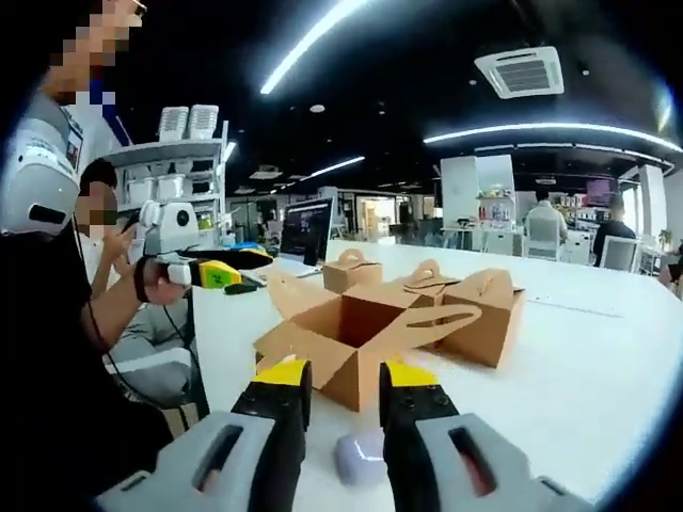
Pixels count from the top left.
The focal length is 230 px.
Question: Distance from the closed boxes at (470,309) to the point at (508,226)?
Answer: approx. 3796 mm

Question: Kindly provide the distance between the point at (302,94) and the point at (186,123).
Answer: approx. 1539 mm

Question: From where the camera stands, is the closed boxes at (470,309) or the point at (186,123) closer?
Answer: the closed boxes at (470,309)

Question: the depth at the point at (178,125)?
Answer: approx. 1442 mm

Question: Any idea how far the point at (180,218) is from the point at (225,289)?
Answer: approx. 367 mm

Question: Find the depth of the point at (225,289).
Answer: approx. 556 mm

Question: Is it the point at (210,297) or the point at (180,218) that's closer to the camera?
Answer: the point at (180,218)

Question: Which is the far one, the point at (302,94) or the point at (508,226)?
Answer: the point at (508,226)

